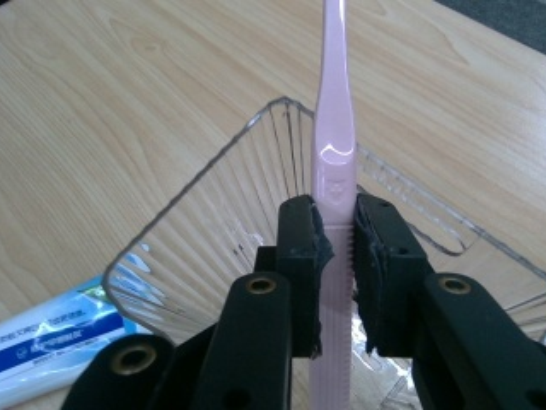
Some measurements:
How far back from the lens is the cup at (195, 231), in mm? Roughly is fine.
147 mm.
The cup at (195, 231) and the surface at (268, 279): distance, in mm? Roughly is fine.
79 mm.
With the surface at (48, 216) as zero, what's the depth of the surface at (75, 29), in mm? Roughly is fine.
86 mm.
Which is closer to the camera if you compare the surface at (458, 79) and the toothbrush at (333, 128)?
The toothbrush at (333, 128).
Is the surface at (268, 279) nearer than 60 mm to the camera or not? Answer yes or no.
No.
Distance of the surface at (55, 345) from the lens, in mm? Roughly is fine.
203 mm.
